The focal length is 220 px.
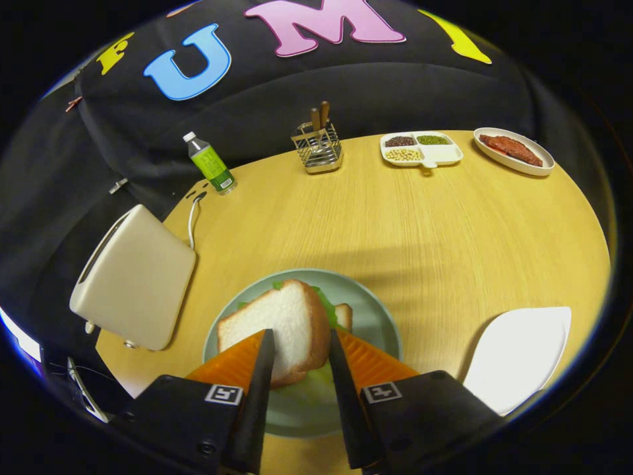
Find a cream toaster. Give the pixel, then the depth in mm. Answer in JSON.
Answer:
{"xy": [136, 287], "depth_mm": 204}

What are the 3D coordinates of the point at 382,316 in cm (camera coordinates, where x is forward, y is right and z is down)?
(17.4, 5.9, 7.9)

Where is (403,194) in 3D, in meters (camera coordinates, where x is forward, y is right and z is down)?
(0.309, 0.135, -0.076)

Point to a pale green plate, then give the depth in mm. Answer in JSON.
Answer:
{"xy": [373, 316], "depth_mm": 181}

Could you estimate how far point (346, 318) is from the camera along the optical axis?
0.583ft

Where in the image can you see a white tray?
(518, 356)

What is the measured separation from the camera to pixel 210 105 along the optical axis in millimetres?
512

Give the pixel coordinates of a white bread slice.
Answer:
(287, 330)

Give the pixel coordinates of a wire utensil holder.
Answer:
[318, 146]

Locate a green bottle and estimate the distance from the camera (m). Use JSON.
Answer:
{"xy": [211, 165], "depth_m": 0.484}

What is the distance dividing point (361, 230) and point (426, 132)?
0.36 meters

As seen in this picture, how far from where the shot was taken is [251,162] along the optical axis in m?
0.70

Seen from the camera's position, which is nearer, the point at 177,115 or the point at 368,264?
the point at 368,264

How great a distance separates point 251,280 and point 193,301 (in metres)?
0.11

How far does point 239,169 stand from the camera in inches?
27.52

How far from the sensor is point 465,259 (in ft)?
0.65

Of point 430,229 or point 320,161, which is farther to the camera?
point 320,161

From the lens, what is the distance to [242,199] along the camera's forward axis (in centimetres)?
47.8

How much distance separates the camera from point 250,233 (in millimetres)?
363

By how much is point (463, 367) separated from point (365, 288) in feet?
0.44

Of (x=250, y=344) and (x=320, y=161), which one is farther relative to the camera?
(x=320, y=161)

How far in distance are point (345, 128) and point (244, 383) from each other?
66.7 cm

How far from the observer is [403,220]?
273 millimetres
